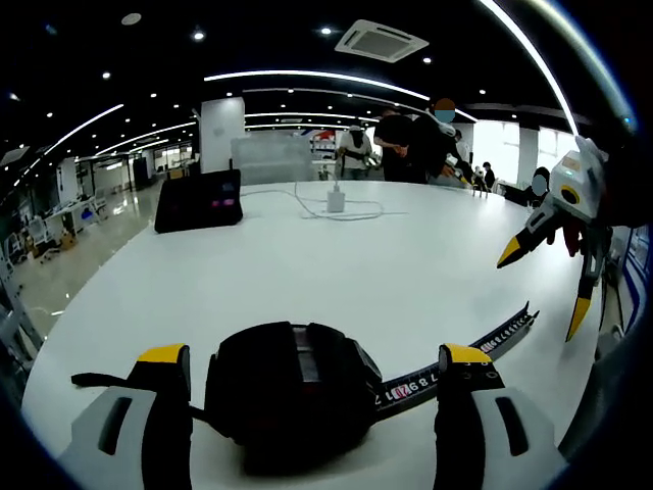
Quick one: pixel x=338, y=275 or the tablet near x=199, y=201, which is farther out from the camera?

The tablet near x=199, y=201

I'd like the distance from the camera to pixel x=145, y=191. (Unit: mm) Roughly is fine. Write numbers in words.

Three thousand nine hundred forty millimetres

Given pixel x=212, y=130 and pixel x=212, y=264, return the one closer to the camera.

Pixel x=212, y=264

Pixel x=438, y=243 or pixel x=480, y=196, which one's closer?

Pixel x=438, y=243

